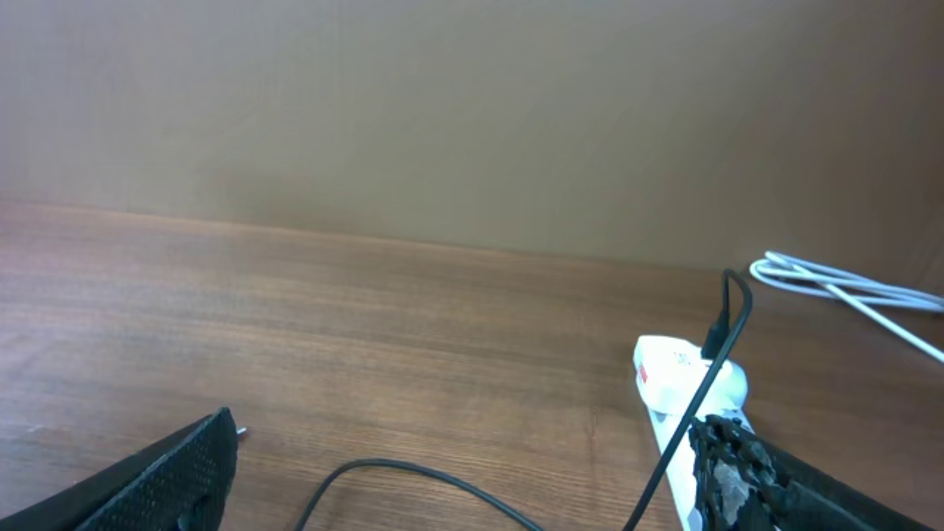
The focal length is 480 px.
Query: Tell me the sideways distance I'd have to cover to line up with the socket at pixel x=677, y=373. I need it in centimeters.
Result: Right 14.5 cm
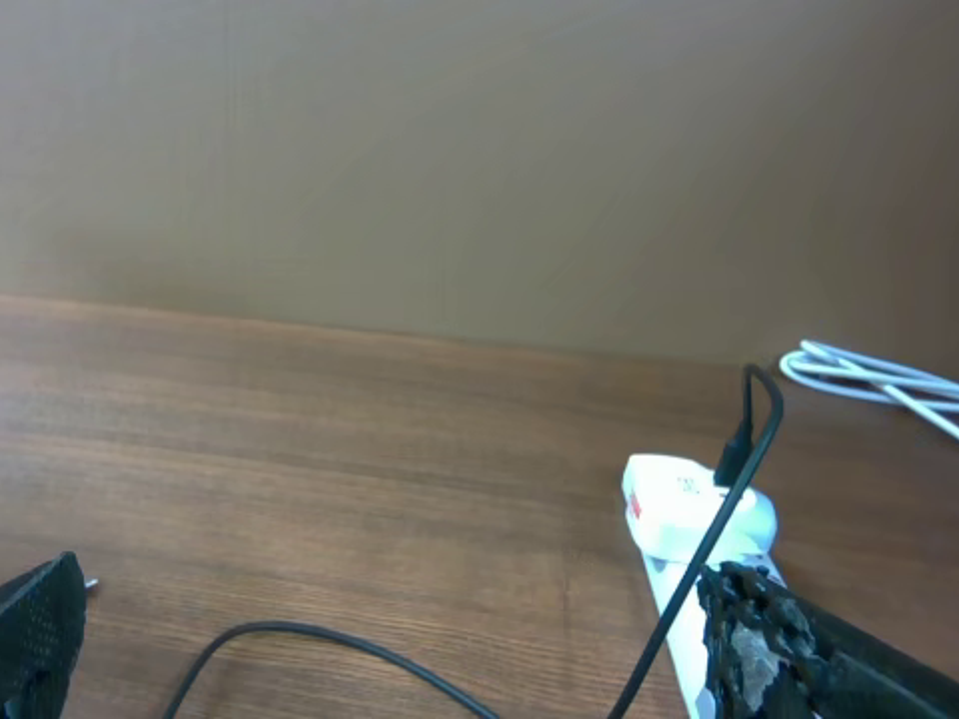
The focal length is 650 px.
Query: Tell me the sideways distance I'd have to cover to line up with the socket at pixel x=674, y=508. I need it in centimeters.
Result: Right 14.1 cm
